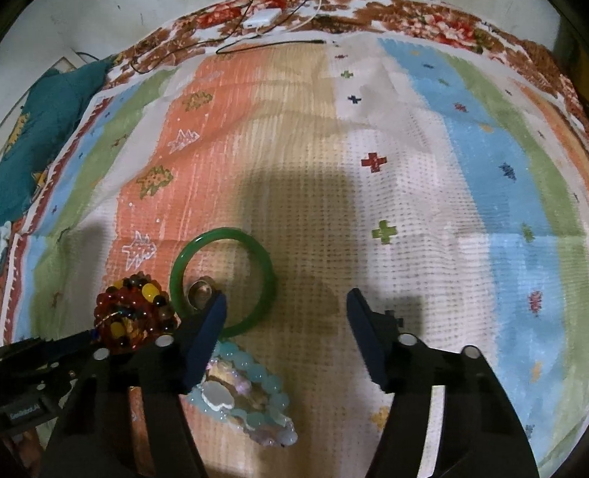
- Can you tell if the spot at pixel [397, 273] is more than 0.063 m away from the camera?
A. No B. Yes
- B
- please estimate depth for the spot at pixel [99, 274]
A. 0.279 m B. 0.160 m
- B
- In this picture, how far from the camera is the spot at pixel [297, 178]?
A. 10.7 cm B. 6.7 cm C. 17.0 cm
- C
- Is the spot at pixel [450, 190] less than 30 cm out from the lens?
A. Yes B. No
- A
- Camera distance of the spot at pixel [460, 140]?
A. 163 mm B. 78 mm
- A
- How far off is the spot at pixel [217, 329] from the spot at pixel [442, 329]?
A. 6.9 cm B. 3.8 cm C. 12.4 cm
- C
